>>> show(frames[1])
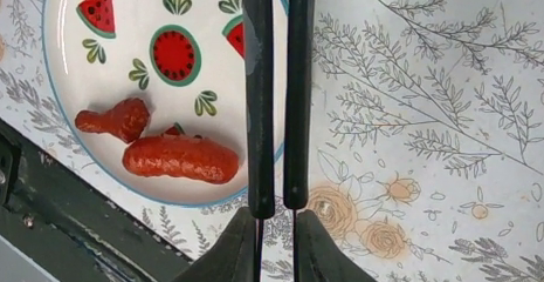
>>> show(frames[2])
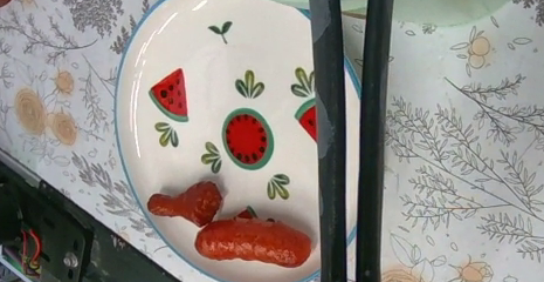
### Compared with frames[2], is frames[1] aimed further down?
yes

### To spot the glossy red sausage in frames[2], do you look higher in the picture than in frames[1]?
no

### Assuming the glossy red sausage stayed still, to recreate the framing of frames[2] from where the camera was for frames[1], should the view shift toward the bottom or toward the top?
toward the top

